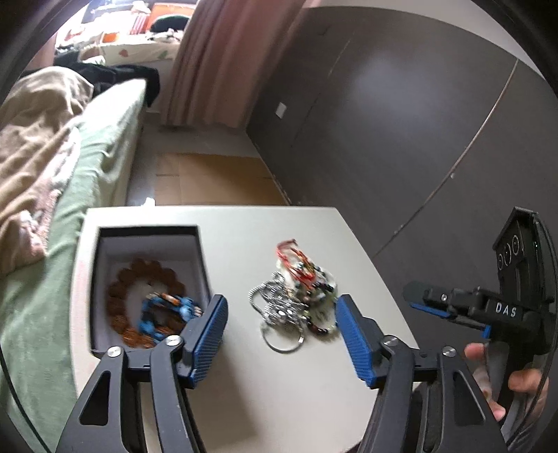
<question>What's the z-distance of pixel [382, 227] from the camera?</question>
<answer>~68.9 cm</answer>
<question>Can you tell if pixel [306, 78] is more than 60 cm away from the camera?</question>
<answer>yes</answer>
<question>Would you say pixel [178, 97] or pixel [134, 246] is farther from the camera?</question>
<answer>pixel [178, 97]</answer>
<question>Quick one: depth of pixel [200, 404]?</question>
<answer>~13.9 cm</answer>
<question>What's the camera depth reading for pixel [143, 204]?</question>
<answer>~77.9 cm</answer>
